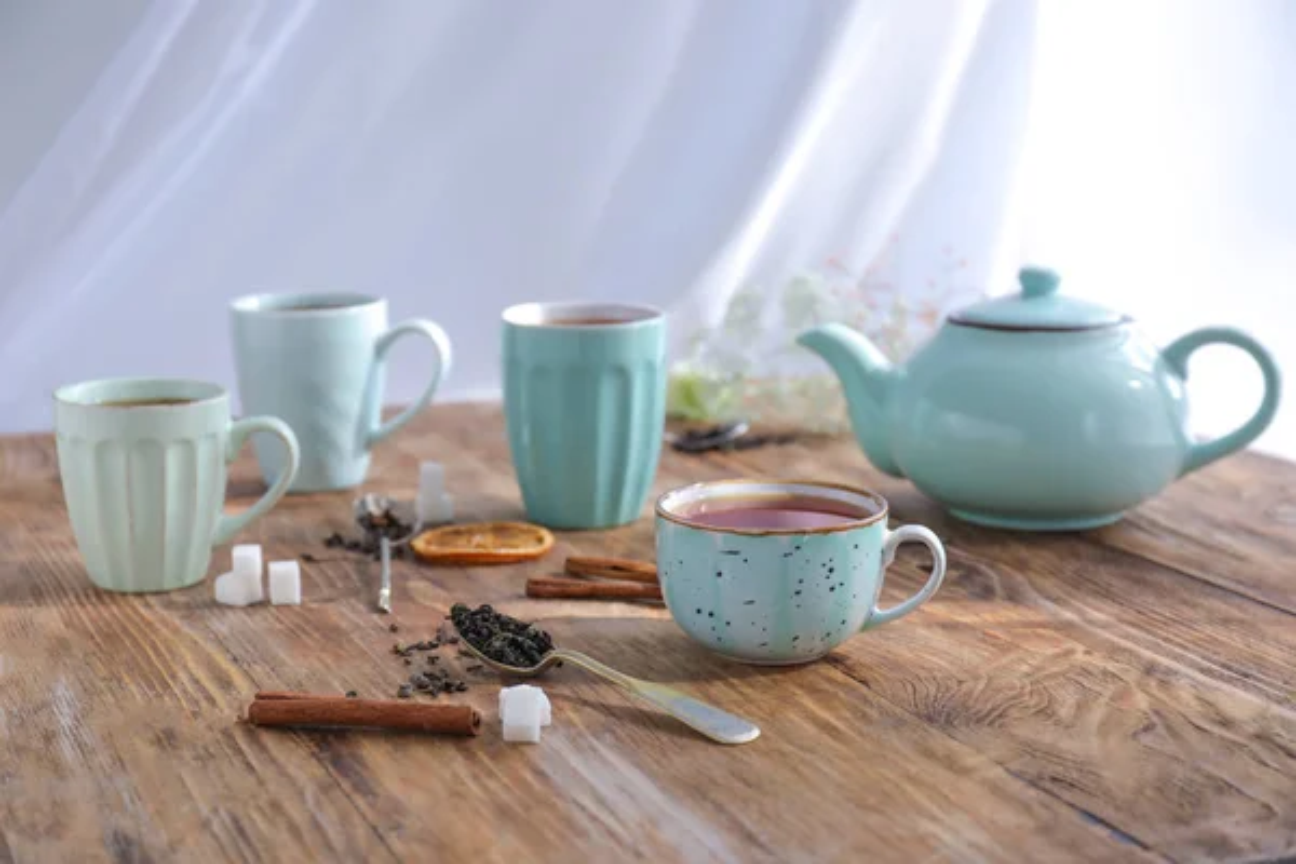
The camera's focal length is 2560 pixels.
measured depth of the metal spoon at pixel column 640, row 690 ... 0.991 m
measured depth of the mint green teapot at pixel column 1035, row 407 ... 1.202 m
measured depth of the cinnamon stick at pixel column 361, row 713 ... 0.960 m
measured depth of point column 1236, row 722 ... 0.972 m
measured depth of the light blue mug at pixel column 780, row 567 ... 1.004 m
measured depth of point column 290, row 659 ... 1.043 m
